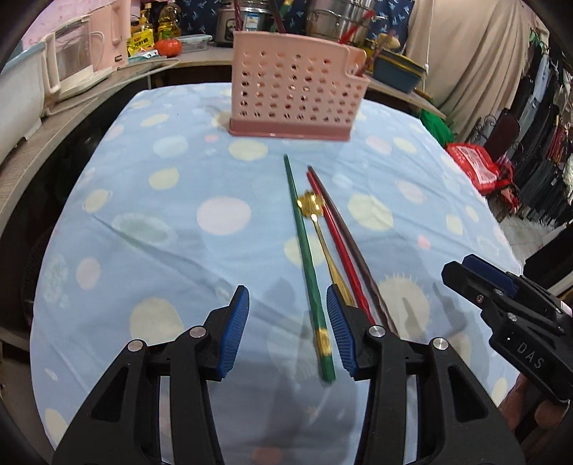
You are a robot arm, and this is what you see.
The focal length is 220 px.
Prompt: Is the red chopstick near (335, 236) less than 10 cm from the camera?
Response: No.

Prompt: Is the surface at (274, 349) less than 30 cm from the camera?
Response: Yes.

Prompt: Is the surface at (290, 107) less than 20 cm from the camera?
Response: No.

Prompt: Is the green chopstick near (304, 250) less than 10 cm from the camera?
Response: No.

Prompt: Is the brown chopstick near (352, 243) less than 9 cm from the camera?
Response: No.

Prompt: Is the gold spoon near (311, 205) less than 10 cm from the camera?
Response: No.

